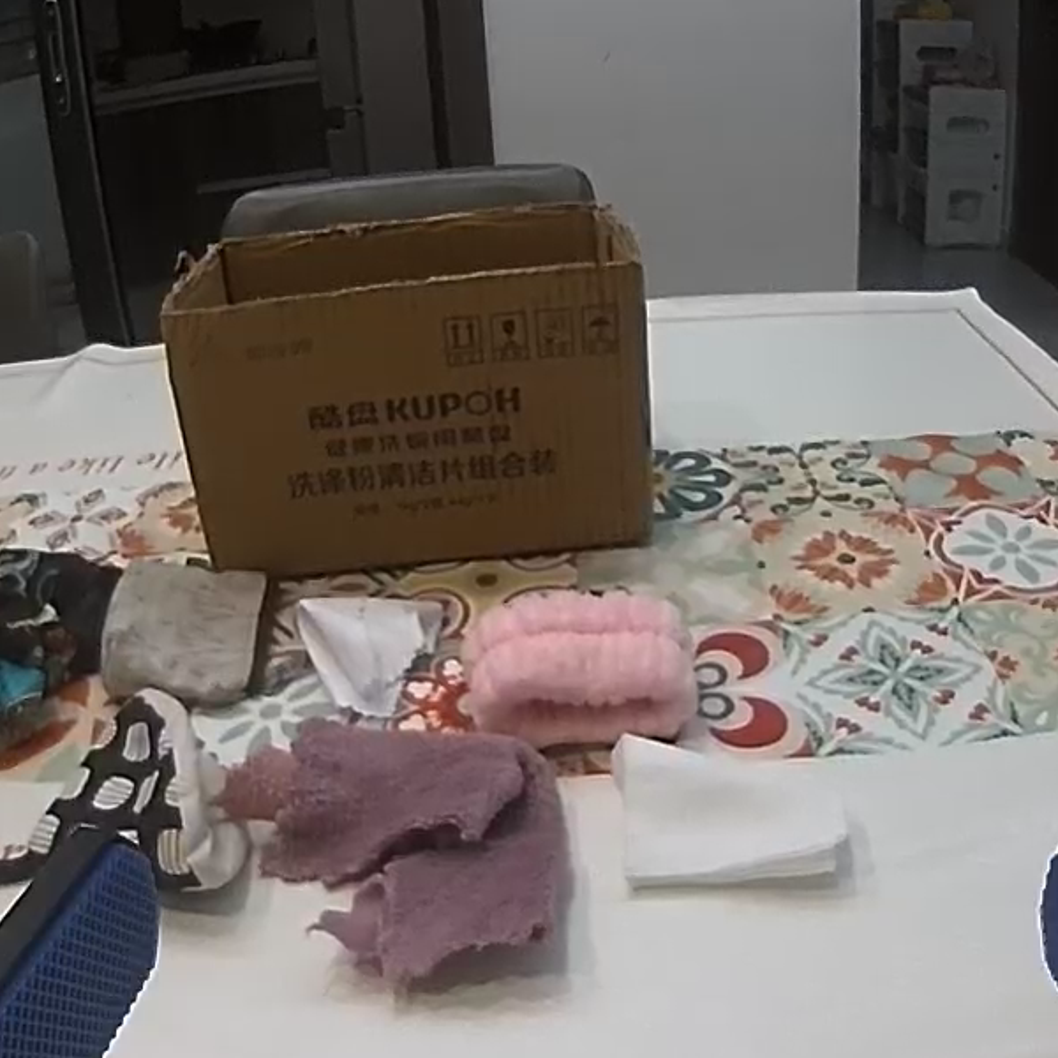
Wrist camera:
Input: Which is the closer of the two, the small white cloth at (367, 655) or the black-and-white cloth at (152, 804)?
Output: The black-and-white cloth.
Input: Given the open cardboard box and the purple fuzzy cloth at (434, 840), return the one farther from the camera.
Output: The open cardboard box.
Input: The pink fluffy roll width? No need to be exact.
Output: 6 cm.
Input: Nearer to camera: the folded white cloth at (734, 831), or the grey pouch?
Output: The folded white cloth.
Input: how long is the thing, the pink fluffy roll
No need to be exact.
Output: 9 cm.
